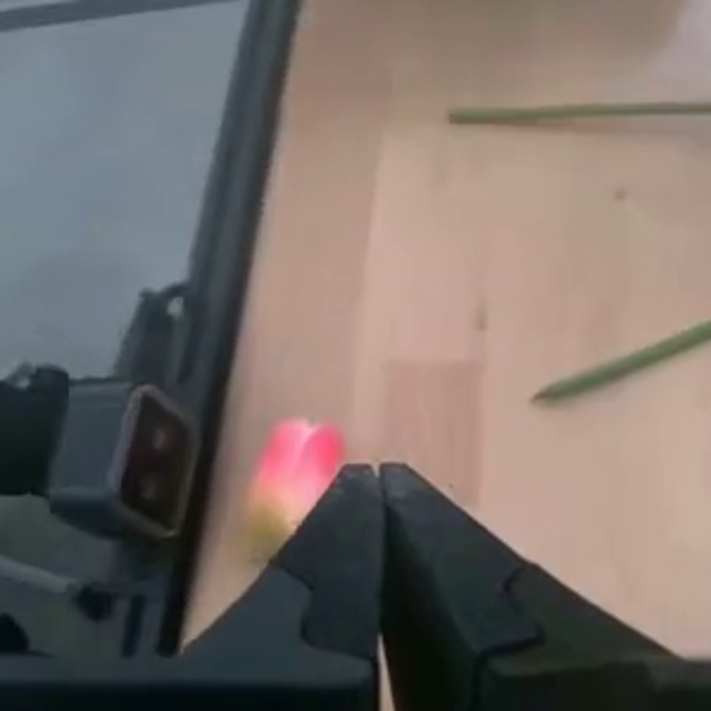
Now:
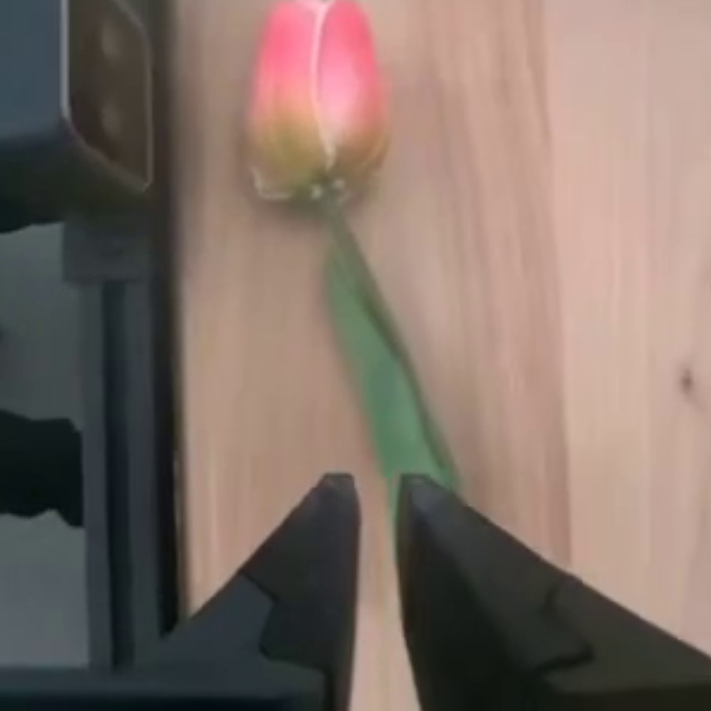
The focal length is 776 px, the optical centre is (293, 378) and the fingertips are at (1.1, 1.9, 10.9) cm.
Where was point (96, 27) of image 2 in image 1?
[152, 432]
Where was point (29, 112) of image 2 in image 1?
[92, 484]
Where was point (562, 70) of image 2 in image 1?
[486, 490]
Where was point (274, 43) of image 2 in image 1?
[271, 450]
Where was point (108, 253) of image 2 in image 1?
[139, 577]
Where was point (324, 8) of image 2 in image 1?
[310, 430]
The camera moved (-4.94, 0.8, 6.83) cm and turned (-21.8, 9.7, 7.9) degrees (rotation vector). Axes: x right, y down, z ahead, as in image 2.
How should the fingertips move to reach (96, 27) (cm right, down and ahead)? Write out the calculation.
In image 1: (152, 432)
Lens distortion: small
Without the rotation = (152, 432) rotated by (21.8, -9.7, -7.9) degrees = (-12, 155)
Disparity in y = 155 - 27 = 128 px
Pixels from centre = 155 - 378 = -223 px
Depth = (focal length * move down - pixels from centre * move ahead) / disparity = (776 * 0.8 - (-223) * 6.83) / 128 = (620.8 - (-1523.09)) / 128 = 2143.89 / 128 = 16.7 cm
Right of the camera = (x - centre x) * depth / focal length = (96 - 293) * 16.7 / 776 = -4.2 cm
Down from the camera = (y - centre y) * depth / focal length = (27 - 378) * 16.7 / 776 = -7.6 cm
From the fingertips = (right, down, depth) - fingertips = (-4.2, -7.6, 16.7) - (1.1, 1.9, 10.9) = (-5.3, -9.5, 5.8) cm
Would the fingertips close on that exact spot? no
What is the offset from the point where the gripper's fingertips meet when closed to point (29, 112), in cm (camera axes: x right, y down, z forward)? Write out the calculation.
In image 1: (92, 484)
Lens distortion: small
Without the rotation = (92, 484) rotated by (21.8, -9.7, -7.9) degrees = (-64, 221)
Disparity in y = 221 - 112 = 109 px
Pixels from centre = 221 - 378 = -157 px
Depth = (focal length * move down - pixels from centre * move ahead) / disparity = (776 * 0.8 - (-157) * 6.83) / 109 = (620.8 - (-1072.31)) / 109 = 1693.11 / 109 = 15.5 cm
Right of the camera = (x - centre x) * depth / focal length = (29 - 293) * 15.5 / 776 = -5.3 cm
Down from the camera = (y - centre y) * depth / focal length = (112 - 378) * 15.5 / 776 = -5.3 cm
From the fingertips = (right, down, depth) - fingertips = (-5.3, -5.3, 15.5) - (1.1, 1.9, 10.9) = (-6.4, -7.2, 4.6) cm
Would the fingertips close on that exact spot? no
